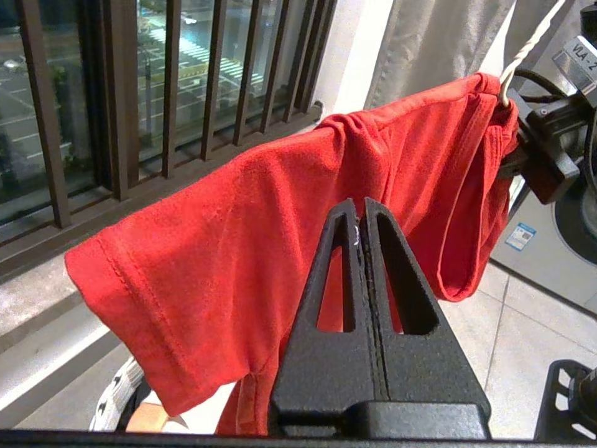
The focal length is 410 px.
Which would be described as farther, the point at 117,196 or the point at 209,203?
the point at 117,196

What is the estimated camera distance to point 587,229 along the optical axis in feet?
4.24

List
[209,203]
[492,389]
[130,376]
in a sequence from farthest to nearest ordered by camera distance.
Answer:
[492,389] > [130,376] > [209,203]

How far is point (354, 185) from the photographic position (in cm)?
20.8

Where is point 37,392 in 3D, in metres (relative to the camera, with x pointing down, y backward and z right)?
(0.314, -0.771, -0.486)

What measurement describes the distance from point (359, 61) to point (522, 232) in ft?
2.76

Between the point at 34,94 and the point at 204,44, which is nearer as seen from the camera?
the point at 34,94

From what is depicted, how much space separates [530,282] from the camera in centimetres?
150.8

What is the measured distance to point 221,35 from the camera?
0.92m

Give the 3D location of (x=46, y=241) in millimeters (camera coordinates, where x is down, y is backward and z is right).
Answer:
(32, -741, -446)

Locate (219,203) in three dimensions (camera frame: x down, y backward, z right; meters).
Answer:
(-0.009, -0.185, -0.035)

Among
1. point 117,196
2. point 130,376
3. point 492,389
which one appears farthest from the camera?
point 492,389

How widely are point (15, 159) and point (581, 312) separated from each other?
1.81 m

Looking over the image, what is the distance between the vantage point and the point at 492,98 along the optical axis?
10.75 inches

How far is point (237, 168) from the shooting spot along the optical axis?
0.18 m

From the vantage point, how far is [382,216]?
12.3cm

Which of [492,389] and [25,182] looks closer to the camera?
[25,182]

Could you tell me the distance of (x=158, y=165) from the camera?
95.7 cm

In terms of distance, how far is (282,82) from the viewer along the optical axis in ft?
4.24

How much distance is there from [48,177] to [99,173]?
0.14m

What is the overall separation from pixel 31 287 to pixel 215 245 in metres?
0.69

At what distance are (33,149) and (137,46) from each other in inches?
10.13

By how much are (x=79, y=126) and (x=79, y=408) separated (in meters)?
0.55
